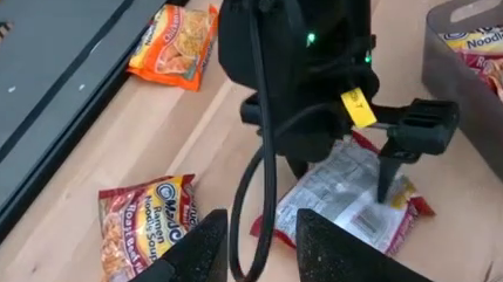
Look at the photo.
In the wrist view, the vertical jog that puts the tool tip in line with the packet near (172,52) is 1.4 centimetres up.
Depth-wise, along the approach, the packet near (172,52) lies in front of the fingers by 43.7 centimetres.
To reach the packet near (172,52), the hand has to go left.
